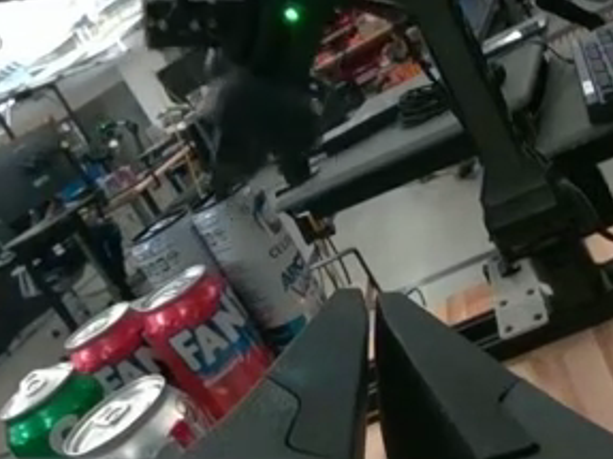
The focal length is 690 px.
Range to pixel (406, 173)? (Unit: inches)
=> Approximately 41.8in.
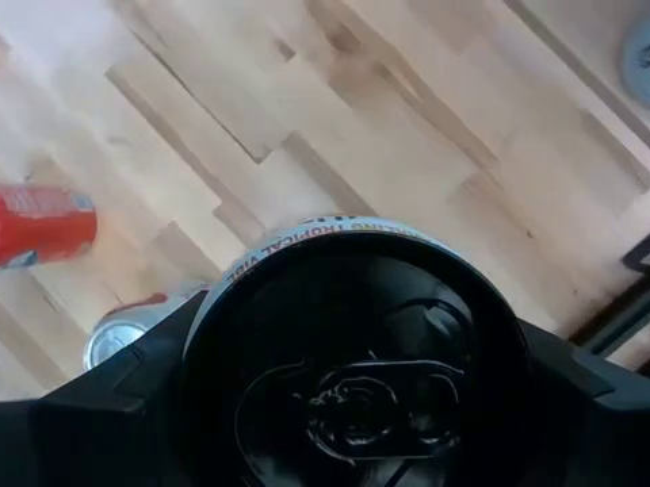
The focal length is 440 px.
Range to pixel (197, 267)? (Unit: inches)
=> Approximately 15.0in.
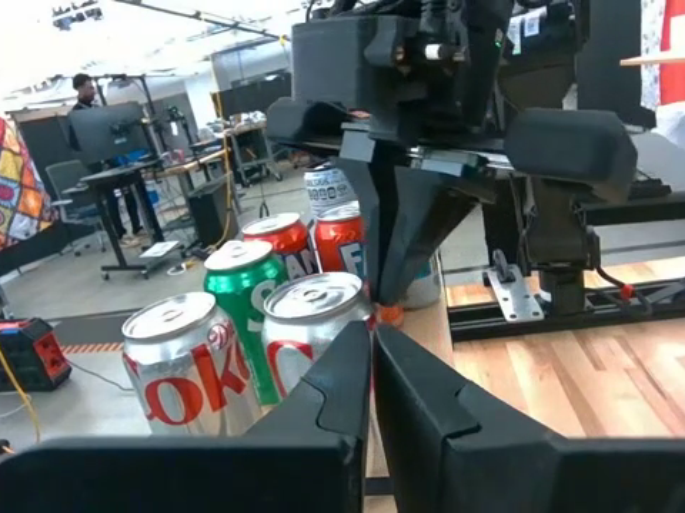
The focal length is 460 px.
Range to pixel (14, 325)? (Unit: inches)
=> Approximately 96.3in.
